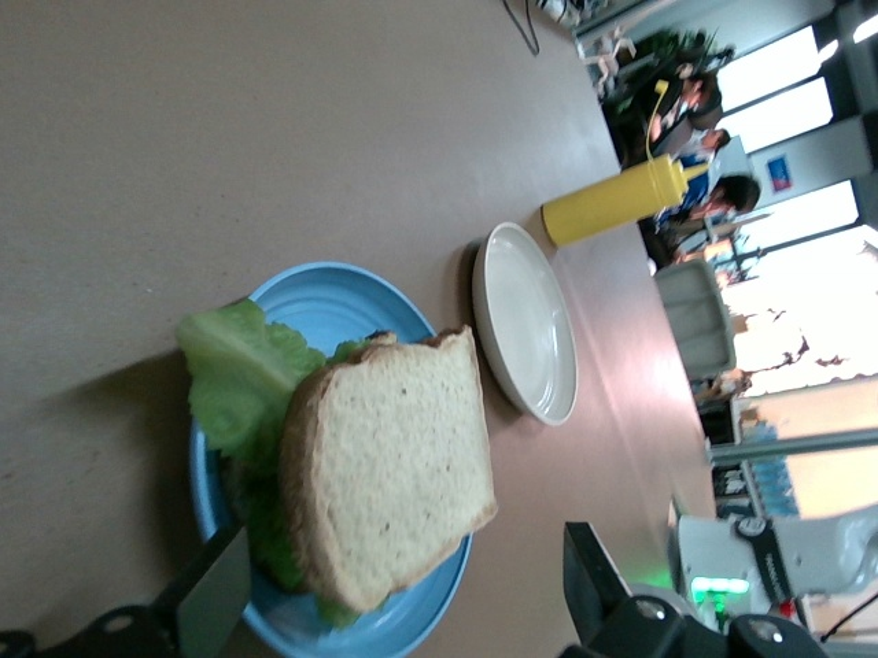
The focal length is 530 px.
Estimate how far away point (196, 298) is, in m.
0.237
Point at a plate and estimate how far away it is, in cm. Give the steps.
Location: (523, 321)
Edge pixels: (499, 227), (548, 424)
Apparent size = √((548 - 499)² + (424 - 227)²) = 203 px
Actual size ≈ 19.4 cm
Distance from the camera = focal length · actual size / apparent size = 530 · 19.4 / 203 = 50.7 cm
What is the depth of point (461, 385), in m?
0.277
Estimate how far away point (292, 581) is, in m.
0.209
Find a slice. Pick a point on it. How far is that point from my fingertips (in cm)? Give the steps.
Where the fingertips would meet: at (410, 535), depth ≈ 16.4 cm
Slice: at (386, 453), depth ≈ 22.6 cm
Forward = object depth - fingertip depth = 22.6 - 16.4 = 6.2 cm
Right of the fingertips ≈ -1.4 cm
Down from the fingertips ≈ -1.2 cm
Total distance = √(forward² + right² + down²) = √(6.2² + (-1.4)² + (-1.2)²) = 6.5 cm
